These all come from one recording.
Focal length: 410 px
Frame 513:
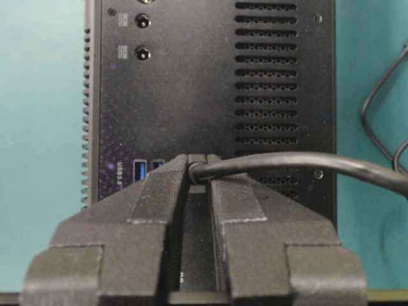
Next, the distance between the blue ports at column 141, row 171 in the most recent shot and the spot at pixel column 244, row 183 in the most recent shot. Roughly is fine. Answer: Approx. 7 cm
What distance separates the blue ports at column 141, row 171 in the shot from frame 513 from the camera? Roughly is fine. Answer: Approx. 19 cm
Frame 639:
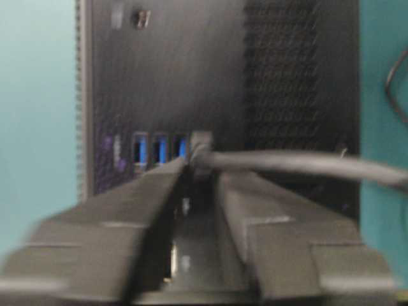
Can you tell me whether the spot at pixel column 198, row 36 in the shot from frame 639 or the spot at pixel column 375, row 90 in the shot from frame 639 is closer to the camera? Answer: The spot at pixel column 198, row 36 in the shot from frame 639
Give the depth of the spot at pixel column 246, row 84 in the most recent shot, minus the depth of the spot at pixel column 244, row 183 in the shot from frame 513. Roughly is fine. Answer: 5 cm
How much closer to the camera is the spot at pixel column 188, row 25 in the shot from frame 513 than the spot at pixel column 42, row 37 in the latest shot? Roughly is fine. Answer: 15 cm
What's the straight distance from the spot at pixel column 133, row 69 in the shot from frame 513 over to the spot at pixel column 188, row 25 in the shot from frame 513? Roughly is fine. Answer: Approx. 3 cm
